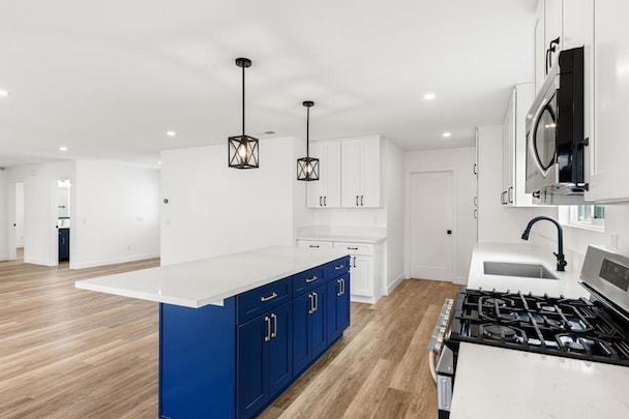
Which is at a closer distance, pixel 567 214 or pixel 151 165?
pixel 567 214

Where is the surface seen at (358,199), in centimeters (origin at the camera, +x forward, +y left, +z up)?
(523, -64, 15)

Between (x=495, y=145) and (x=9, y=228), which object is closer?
(x=495, y=145)

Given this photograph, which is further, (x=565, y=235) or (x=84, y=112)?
(x=84, y=112)

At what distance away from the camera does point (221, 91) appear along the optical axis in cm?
324

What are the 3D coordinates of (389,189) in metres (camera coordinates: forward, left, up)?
(5.43, -1.14, 0.30)

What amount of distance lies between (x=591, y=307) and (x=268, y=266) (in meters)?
1.86

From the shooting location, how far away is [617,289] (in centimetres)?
125

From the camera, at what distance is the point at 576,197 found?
1.30 meters

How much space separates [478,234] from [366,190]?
159cm

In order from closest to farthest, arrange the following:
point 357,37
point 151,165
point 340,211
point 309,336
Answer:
point 357,37 < point 309,336 < point 340,211 < point 151,165

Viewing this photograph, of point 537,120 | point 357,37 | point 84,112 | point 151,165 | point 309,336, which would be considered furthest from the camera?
point 151,165

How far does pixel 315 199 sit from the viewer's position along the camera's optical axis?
218 inches

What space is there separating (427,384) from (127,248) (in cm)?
793

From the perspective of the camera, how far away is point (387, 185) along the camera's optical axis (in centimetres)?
534

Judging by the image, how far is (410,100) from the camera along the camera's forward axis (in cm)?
353

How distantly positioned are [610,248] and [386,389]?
1654 mm

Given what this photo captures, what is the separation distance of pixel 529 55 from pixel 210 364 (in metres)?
2.88

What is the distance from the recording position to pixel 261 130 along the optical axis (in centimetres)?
476

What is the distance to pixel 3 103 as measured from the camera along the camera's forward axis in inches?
141

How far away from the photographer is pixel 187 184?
6099mm

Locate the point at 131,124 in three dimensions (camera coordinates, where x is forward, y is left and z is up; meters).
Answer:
(4.51, 2.33, 1.08)

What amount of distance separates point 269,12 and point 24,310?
191 inches
